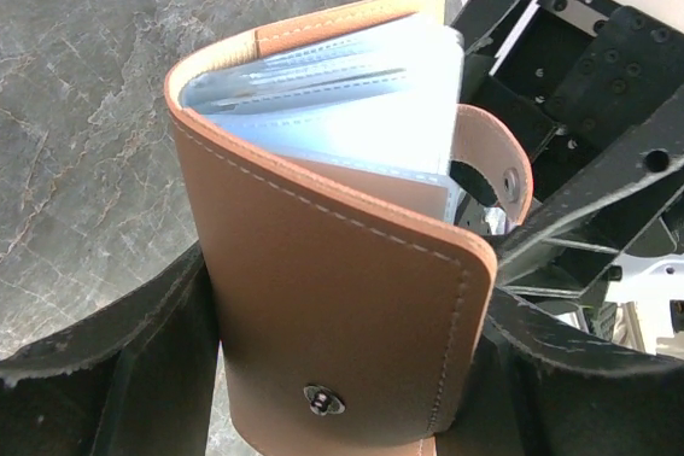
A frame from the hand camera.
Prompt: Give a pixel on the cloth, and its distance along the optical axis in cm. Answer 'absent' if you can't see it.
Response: absent

